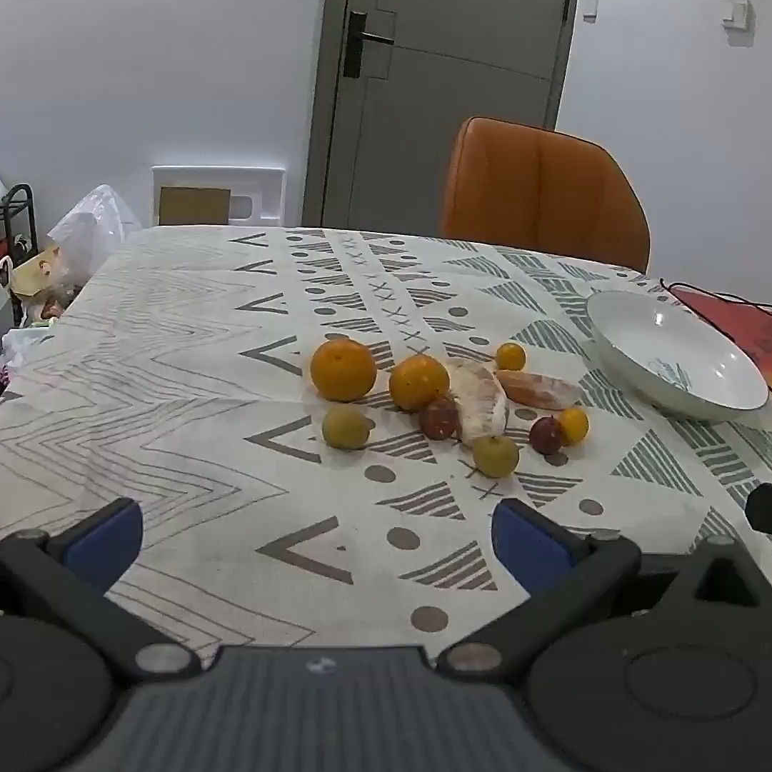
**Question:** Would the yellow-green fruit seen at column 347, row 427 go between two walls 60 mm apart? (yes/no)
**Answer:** Yes

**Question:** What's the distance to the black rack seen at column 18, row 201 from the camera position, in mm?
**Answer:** 1579 mm

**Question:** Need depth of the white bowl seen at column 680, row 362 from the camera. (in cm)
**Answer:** 44.9 cm

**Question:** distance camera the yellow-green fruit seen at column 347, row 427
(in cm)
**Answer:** 30.5 cm

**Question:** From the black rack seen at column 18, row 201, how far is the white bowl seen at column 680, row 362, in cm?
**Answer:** 191.8 cm

